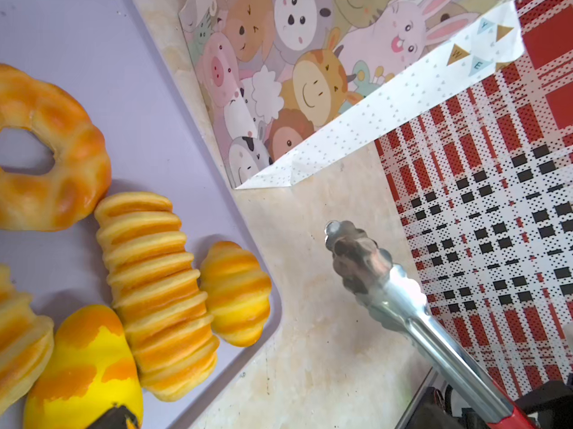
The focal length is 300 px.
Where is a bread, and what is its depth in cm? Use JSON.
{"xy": [159, 299], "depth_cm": 21.2}
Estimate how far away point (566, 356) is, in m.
0.595
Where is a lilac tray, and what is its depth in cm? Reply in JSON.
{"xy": [72, 36], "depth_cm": 25.8}
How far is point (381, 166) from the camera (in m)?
0.698
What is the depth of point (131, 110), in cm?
27.9
